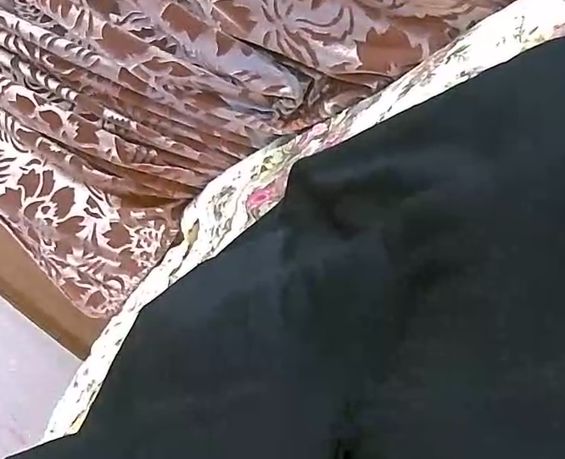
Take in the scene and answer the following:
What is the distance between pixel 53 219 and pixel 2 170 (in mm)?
139

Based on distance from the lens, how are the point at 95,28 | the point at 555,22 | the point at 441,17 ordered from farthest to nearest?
the point at 95,28 → the point at 441,17 → the point at 555,22

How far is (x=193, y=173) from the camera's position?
30.49 inches

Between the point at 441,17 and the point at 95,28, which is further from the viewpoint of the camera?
the point at 95,28

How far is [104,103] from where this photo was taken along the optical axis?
0.71 metres

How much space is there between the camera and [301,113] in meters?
0.64

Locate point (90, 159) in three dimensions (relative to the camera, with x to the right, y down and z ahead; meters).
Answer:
(-0.306, -0.120, 0.788)

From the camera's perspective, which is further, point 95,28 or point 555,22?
point 95,28

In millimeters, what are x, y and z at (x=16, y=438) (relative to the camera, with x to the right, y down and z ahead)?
(-949, 658, 1533)

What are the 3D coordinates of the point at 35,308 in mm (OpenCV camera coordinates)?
(-894, 242, 1710)

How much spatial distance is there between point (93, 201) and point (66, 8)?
389 mm

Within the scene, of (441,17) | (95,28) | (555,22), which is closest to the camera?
(555,22)

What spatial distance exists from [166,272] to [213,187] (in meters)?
0.14

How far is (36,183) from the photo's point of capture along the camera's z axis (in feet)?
2.86

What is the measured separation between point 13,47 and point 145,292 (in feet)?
1.43

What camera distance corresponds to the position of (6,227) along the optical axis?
0.88 metres

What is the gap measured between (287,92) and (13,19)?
1.321 feet

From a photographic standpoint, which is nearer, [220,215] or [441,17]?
[441,17]

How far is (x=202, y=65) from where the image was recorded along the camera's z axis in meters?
0.60

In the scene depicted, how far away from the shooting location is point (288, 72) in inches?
23.03

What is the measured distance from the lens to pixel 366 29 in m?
0.51

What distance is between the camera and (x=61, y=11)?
0.58 m

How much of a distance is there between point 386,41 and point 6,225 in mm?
738
